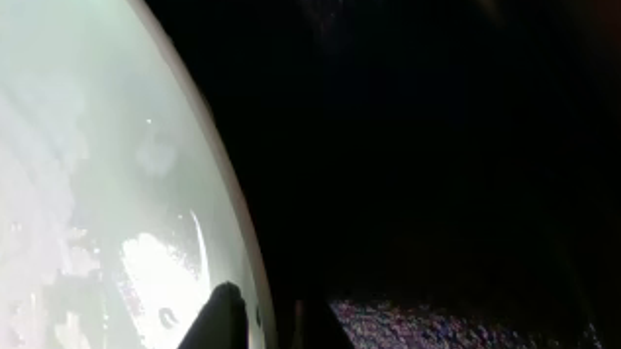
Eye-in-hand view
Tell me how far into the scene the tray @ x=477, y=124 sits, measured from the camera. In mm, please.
Approximately 98 mm.
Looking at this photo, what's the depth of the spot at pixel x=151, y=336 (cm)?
I'd say 11.6 cm.
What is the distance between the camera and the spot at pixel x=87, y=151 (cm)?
I'd estimate 10.9 cm.
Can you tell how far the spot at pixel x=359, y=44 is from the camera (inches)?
It's 3.8 in away.
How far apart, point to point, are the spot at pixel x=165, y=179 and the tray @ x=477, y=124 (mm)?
~51 mm
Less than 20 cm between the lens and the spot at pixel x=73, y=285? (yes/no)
Yes
